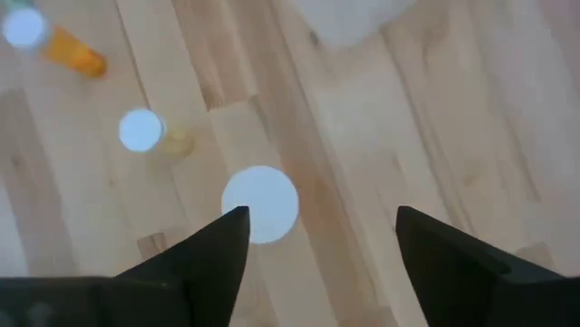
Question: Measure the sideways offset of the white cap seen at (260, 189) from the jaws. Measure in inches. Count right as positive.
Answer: -1.1

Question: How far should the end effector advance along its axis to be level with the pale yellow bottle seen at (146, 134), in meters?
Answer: 0.074

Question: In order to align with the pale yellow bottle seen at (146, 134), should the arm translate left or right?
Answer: left

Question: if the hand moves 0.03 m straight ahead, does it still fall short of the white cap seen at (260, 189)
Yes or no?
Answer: yes

